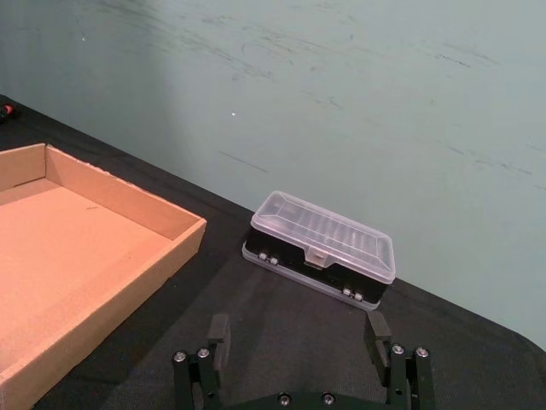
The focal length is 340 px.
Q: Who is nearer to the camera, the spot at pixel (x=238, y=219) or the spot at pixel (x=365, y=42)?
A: the spot at pixel (x=238, y=219)
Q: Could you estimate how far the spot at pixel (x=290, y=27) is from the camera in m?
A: about 0.61 meters
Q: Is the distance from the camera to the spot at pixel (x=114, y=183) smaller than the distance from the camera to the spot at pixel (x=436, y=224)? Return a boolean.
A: true
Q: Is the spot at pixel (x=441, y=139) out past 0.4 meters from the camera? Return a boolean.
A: true
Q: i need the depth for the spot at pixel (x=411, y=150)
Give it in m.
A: about 0.61 meters
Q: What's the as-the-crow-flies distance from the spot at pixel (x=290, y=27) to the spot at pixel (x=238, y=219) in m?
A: about 0.39 meters
